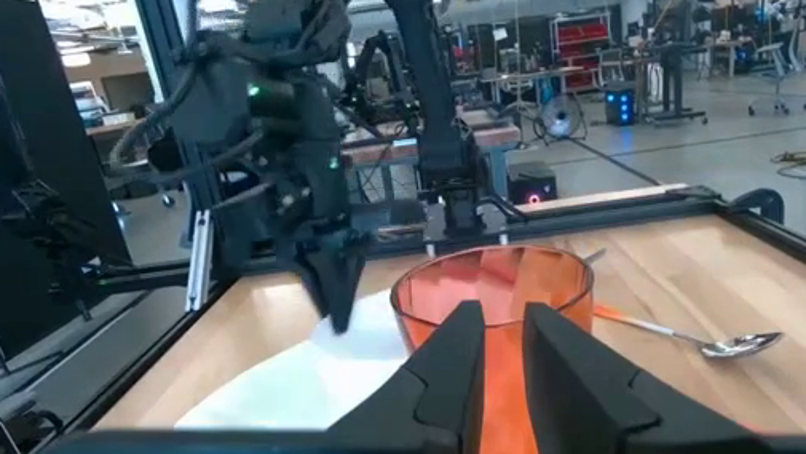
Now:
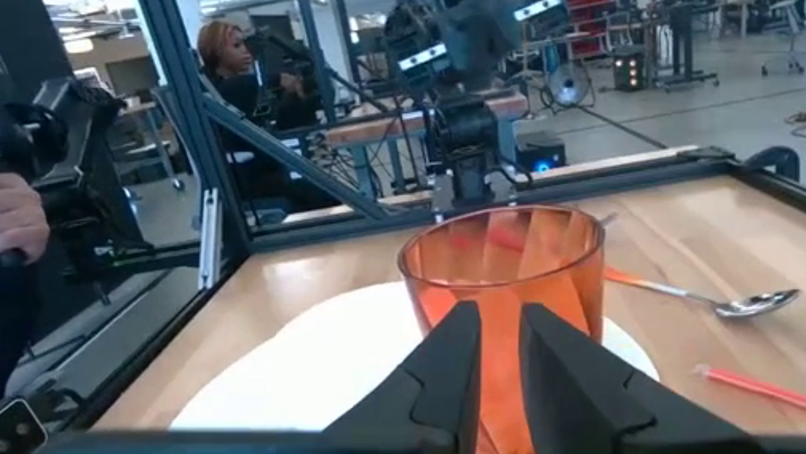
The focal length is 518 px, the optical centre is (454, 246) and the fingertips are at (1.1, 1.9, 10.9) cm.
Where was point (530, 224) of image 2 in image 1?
[521, 264]
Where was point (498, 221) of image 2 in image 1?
[490, 260]
